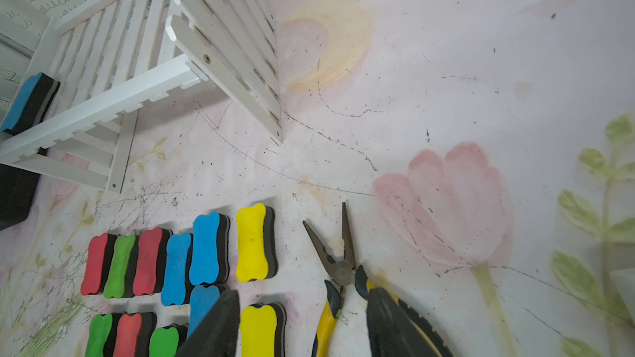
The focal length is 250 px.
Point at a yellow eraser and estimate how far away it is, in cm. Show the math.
Position in the image: (255, 219)
Opposite edges: (238, 243), (273, 241)
Size in the image = √((273 - 238)² + (243 - 241)²) = 35 px
Physical size ≈ 3.7 cm
Depth = focal length × physical size / size in the image = 250 × 3.7 / 35 = 26.4 cm
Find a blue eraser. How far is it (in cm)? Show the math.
Position in the image: (208, 270)
Opposite edges: (192, 248), (227, 248)
Size in the image = 227 - 192 = 35 px
Physical size ≈ 4.0 cm
Depth = focal length × physical size / size in the image = 250 × 4.0 / 35 = 28.6 cm
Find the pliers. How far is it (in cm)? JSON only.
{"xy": [340, 269], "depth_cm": 22.3}
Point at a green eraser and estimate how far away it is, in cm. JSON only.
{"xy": [123, 267], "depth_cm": 31.6}
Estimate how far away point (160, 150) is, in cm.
39.8
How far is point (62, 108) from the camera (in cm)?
27.7
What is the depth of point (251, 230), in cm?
26.2
